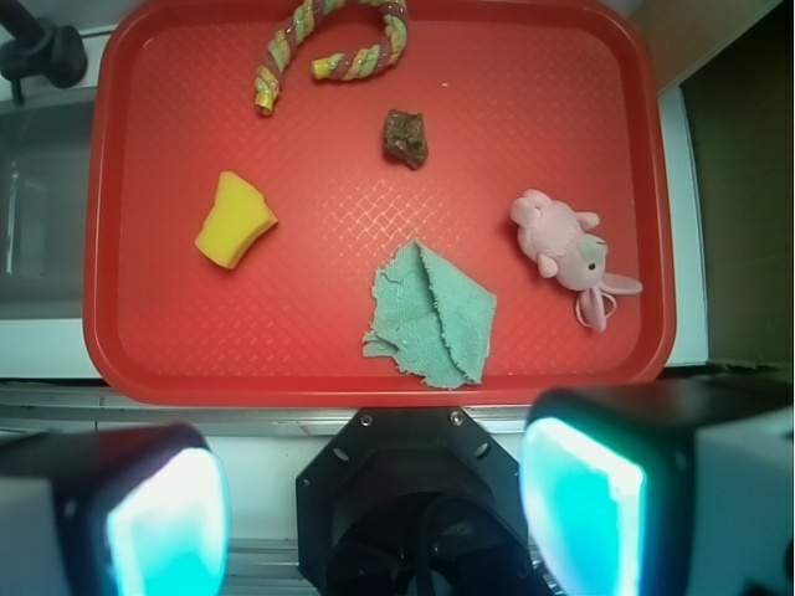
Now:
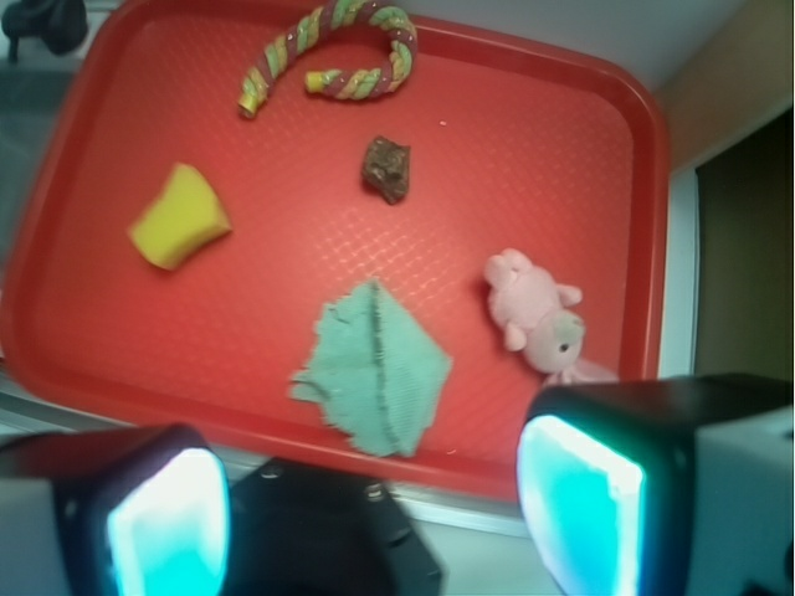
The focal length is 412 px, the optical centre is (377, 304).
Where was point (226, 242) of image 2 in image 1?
[275, 233]
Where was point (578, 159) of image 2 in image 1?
[572, 94]
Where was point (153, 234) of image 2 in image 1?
[214, 240]
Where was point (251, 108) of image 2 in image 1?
[268, 106]
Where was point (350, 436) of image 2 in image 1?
[424, 377]
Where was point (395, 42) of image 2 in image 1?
[388, 16]
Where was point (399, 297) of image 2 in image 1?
[439, 251]
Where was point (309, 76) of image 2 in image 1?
[315, 64]
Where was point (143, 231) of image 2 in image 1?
[204, 240]
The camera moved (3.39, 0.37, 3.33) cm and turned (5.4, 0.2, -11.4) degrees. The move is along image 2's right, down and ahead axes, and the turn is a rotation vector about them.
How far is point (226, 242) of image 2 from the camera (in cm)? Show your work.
Same point in image 1: (275, 233)
Lens distortion: small
Without the rotation = (275, 233) rotated by (-5.4, -0.2, 11.4) degrees = (287, 254)
Disparity in x = 287 - 226 = 61 px
Pixels from centre = 287 - 377 = -90 px
Depth = (focal length · move right - pixels from centre · move ahead) / disparity = (412 · 3.39 - (-90) · 3.33) / 61 = (1396.68 - (-299.7)) / 61 = 1696.38 / 61 = 27.8 cm
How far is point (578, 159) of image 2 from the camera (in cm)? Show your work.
Same point in image 1: (572, 94)
Lens distortion: too large to triangulate
Depth by eye ≈ 30.4 cm
